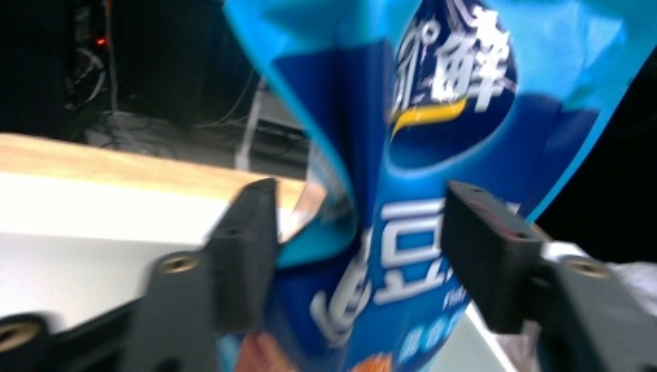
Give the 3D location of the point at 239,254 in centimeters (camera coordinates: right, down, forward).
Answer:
(-1.9, 1.4, 6.9)

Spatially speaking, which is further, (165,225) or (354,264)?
(165,225)

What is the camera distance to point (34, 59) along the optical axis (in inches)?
41.38

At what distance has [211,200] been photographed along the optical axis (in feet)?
1.126

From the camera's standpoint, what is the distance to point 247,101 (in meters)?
1.783

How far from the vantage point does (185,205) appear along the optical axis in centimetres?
32.0

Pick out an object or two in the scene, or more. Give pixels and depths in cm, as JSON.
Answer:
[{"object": "pouch", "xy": [433, 117], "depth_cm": 9.3}]

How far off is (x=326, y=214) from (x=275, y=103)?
1.624m

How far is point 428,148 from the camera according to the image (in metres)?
0.096

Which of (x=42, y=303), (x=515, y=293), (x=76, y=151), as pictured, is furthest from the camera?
(x=76, y=151)

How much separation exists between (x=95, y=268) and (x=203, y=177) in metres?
0.230

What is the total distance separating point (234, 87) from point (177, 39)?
0.432m

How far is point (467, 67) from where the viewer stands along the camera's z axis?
0.092m

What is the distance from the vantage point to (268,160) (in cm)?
181.5

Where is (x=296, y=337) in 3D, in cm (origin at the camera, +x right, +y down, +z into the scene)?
(-0.9, 4.0, 9.0)

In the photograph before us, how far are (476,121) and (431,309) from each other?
80 millimetres

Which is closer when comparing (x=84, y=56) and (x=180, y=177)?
(x=180, y=177)

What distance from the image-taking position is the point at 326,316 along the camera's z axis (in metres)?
0.087
